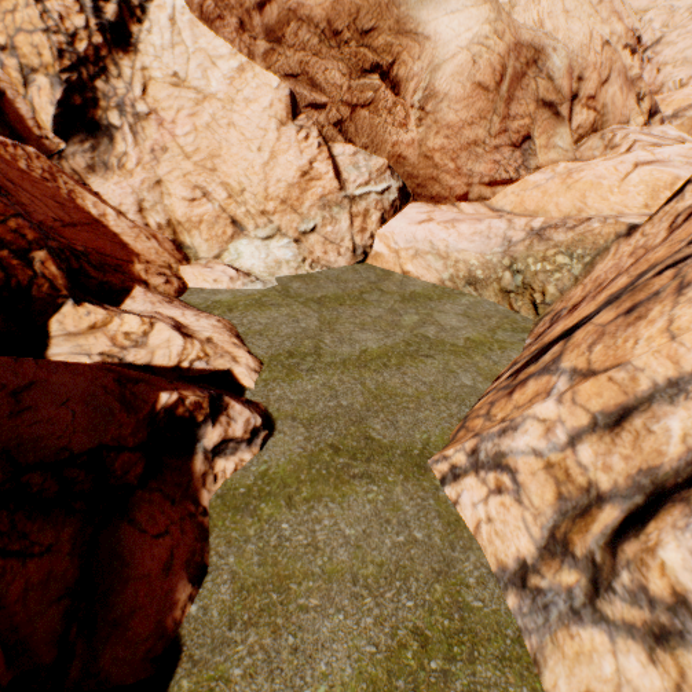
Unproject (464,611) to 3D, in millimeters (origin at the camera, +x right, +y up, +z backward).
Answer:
(1489, -3270, -5680)

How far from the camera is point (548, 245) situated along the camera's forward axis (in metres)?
12.2

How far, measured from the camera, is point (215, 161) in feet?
46.7

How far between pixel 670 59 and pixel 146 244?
53.1 meters

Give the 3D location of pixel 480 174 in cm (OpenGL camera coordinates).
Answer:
(534, 684, -1658)

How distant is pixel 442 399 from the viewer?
934cm

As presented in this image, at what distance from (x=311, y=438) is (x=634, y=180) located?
13691 millimetres

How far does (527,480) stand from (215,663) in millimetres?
4264

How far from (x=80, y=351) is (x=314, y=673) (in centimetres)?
696

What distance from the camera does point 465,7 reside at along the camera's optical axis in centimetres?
1398

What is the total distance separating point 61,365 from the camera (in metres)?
6.66

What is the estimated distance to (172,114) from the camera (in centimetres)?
1419

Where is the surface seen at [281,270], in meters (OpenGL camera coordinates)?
(-2.01, 2.45, -13.93)

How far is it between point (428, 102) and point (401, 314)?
825cm

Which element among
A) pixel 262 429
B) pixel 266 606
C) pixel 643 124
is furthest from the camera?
pixel 643 124

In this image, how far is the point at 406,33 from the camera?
47.5 ft

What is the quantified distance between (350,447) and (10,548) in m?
4.53

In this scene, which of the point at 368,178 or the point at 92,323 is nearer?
the point at 92,323

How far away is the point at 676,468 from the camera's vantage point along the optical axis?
173 inches

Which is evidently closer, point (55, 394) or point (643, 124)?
point (55, 394)

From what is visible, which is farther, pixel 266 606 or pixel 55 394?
pixel 55 394

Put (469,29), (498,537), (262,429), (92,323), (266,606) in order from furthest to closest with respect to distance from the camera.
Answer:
(469,29), (92,323), (262,429), (498,537), (266,606)

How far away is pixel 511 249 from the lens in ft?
42.9
